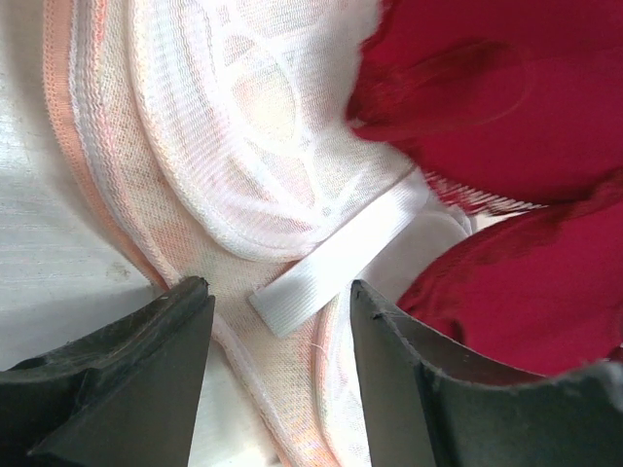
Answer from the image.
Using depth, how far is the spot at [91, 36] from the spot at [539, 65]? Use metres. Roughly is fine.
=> 0.14
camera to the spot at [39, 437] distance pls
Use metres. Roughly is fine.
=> 0.05
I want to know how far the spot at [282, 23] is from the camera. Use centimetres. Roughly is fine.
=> 16
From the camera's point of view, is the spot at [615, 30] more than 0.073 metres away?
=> Yes.
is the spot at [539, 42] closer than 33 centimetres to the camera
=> Yes.
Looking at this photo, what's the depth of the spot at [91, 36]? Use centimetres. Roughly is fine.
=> 10
